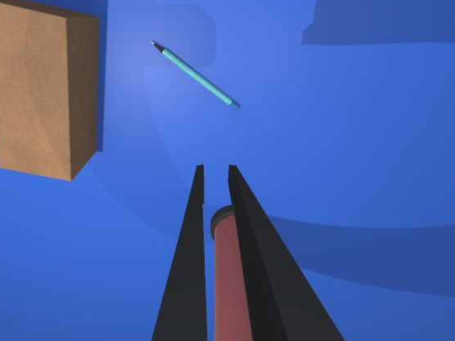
Input: Should the end effector go left or right so it's aligned with the pen?
Output: left
Input: fingertip offset to the box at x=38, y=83 in gripper frame? Use cm.
Output: left 17.7 centimeters; up 0.8 centimeters; forward 16.2 centimeters
Input: How far does the TCP still need to travel forward to reach the level of the pen? Use cm.
Output: about 22.7 centimeters
Input: Give me the in-plane correction for aiming the gripper at the spot at x=451, y=22. Use cm.
Output: right 28.9 centimeters; up 6.4 centimeters
Input: Is the spot at x=349, y=105 leftward or rightward of the gripper?
Output: right
Input: how far is the spot at x=209, y=102 away from the gripper tips
Use cm.
Output: about 23.6 centimeters
Input: How far ahead of the fingertips is the spot at x=451, y=22, measured along the gripper's pointing direction? Use cm.
Output: about 21.9 centimeters
